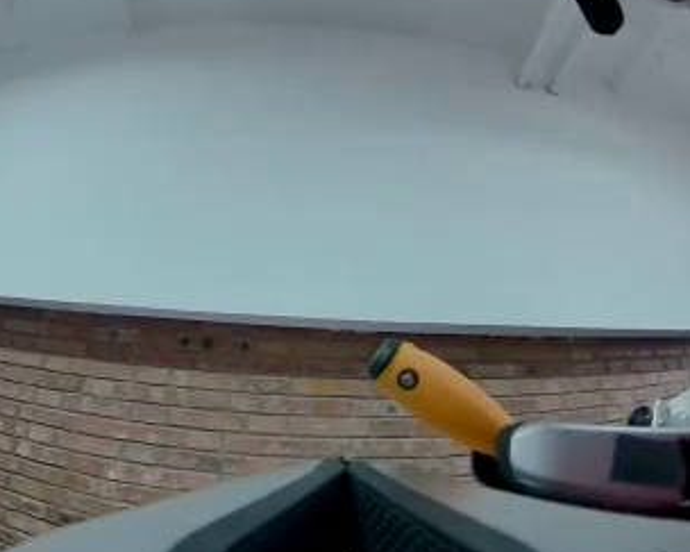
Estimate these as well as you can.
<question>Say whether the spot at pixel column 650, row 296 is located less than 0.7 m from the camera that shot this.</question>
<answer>No.</answer>
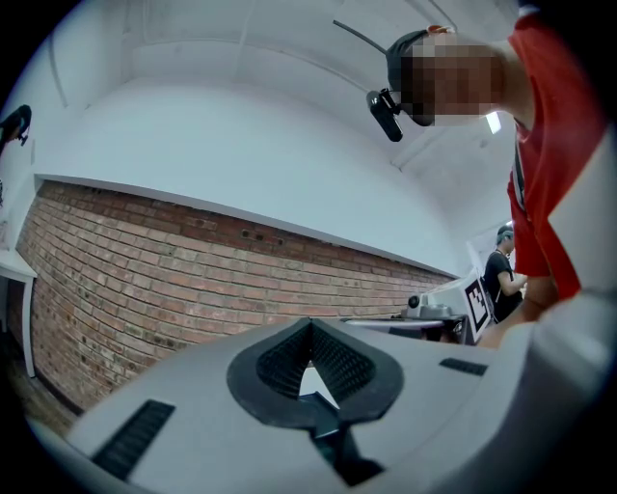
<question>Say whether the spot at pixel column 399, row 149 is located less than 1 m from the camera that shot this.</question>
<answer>No.</answer>
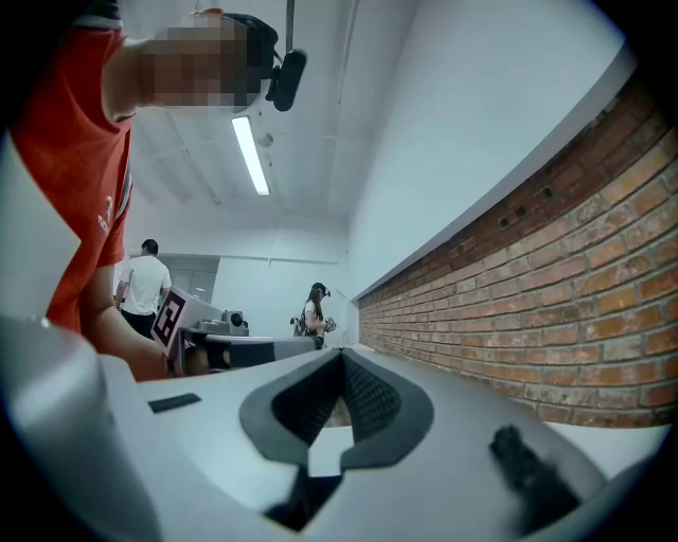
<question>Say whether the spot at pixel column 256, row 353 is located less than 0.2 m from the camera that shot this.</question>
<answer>Yes.</answer>
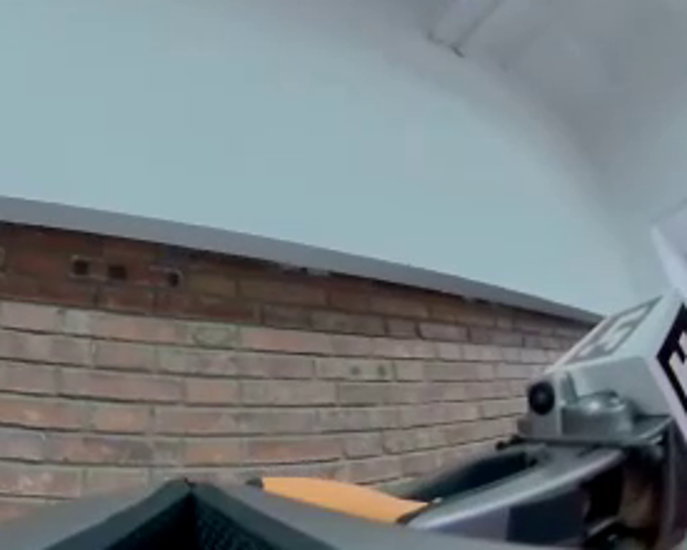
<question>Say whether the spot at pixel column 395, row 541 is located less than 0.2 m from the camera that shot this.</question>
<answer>Yes.</answer>
